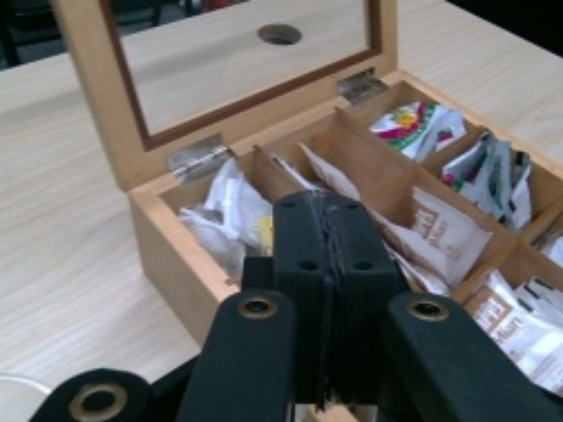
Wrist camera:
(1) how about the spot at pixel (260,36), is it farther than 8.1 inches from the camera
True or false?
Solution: true
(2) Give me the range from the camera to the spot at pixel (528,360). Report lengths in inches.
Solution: 9.7
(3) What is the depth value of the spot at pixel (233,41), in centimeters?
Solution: 28.8
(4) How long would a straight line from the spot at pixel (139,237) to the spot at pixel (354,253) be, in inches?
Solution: 8.7
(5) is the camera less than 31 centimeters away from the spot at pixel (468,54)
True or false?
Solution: false
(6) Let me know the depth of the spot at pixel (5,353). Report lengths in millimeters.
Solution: 272
